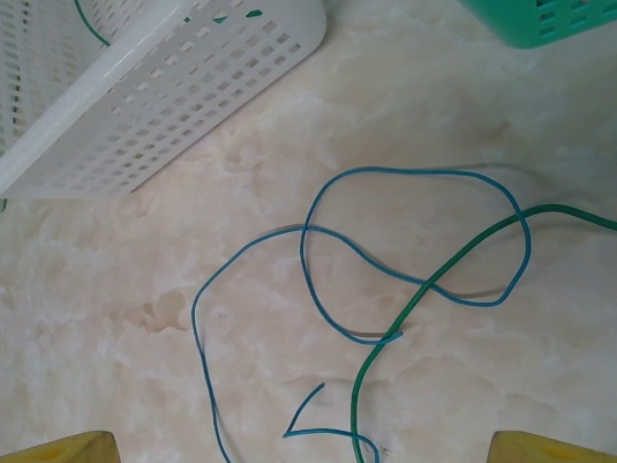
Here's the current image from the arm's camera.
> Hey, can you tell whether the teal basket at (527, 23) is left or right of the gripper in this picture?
right
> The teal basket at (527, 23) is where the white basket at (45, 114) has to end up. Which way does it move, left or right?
right
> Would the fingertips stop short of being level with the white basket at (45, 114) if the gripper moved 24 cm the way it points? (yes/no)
no
